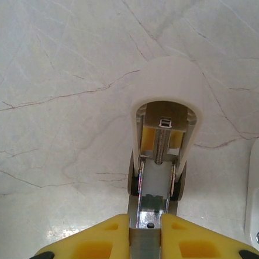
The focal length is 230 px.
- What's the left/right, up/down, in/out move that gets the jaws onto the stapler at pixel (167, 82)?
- right: 0.6 cm, then up: 5.9 cm, then back: 0.4 cm
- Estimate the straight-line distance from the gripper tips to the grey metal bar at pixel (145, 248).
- roughly 0.8 cm
